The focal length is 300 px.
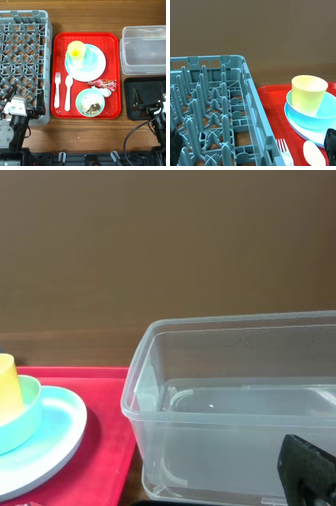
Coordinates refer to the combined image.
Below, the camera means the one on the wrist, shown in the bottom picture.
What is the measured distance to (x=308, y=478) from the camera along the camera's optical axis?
8.4cm

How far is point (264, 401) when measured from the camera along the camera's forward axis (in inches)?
14.97

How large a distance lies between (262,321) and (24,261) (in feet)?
1.617

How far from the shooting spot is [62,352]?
562mm

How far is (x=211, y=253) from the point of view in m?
0.555

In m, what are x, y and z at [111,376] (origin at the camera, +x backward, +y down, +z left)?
(-0.459, 0.058, 0.087)

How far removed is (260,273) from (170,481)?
0.409 metres

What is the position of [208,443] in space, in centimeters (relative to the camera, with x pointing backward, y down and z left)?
(-25.0, 8.6, -3.2)

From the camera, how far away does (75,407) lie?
14.78 inches

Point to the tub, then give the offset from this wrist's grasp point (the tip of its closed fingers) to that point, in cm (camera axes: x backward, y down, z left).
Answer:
(286, 393), offset (-29.3, 3.3, -15.4)

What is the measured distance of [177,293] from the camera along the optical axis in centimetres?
59.7

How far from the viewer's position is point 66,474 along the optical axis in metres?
0.305

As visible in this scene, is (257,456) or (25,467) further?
(25,467)

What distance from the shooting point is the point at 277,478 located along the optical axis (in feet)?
0.850

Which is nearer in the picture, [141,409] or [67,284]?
[141,409]

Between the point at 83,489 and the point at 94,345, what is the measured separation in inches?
12.78

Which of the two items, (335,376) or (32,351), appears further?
(32,351)

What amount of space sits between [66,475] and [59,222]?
455 millimetres
